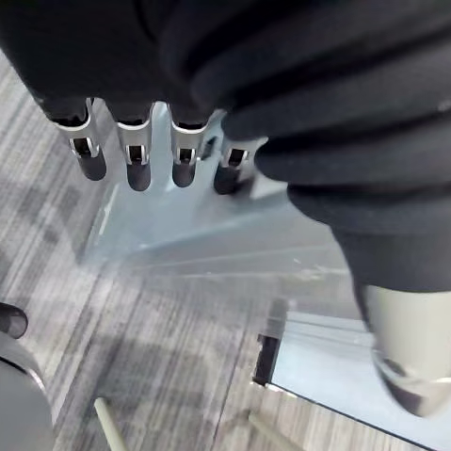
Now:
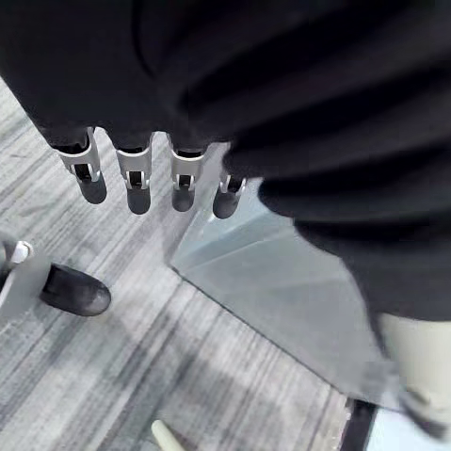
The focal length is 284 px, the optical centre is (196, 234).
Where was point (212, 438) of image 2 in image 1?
[148, 396]
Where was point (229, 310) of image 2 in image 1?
[147, 291]
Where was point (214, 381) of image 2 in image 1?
[143, 353]
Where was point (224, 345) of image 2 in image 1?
[148, 321]
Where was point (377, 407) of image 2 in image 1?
[281, 335]
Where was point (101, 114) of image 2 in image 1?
on the gripper
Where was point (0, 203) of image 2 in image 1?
out of view
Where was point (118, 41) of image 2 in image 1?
on the gripper
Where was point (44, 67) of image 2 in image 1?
on the gripper
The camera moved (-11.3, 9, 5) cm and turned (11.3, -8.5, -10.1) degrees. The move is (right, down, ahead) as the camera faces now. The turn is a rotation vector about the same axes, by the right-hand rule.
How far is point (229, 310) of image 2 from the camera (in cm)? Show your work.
Same point in image 1: (147, 291)
Lens distortion: small
Without the rotation = (147, 291) rotated by (-11.3, 8.5, 10.1) degrees = (173, 344)
Shift in x = 173 - 229 = -56 px
Pixels from centre = 173 - 196 = -23 px
Depth = (focal length · move right - pixels from centre · move ahead) / shift = (284 · (-11.3) - (-23) · 5) / (-56) = (-3209.2 - (-115)) / (-56) = -3094.2 / (-56) = 55.3 cm
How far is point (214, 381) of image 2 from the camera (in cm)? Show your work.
Same point in image 1: (143, 353)
Lens distortion: small
Without the rotation = (143, 353) rotated by (-11.3, 8.5, 10.1) degrees = (156, 413)
Shift in x = 156 - 214 = -58 px
Pixels from centre = 156 - 196 = -40 px
Depth = (focal length · move right - pixels from centre · move ahead) / shift = (284 · (-11.3) - (-40) · 5) / (-58) = (-3209.2 - (-200)) / (-58) = -3009.2 / (-58) = 51.9 cm
